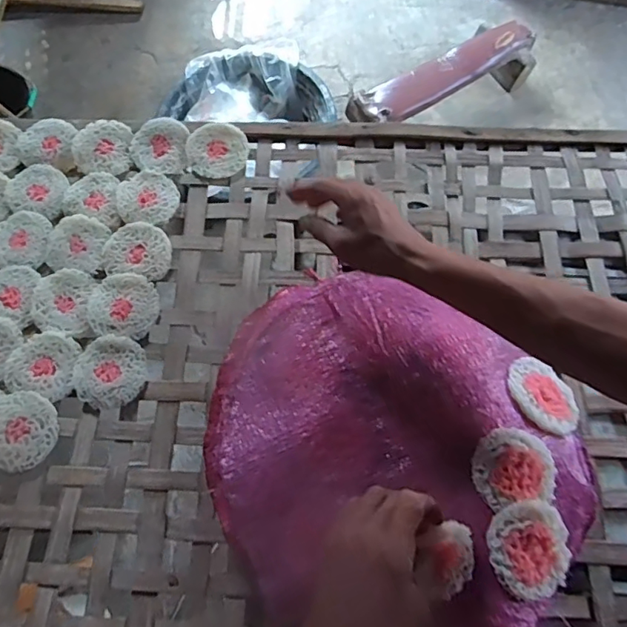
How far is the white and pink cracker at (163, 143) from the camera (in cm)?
67.3
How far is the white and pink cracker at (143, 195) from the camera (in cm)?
65.0
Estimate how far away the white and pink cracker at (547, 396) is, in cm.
52.2
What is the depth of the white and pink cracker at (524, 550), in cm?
45.0
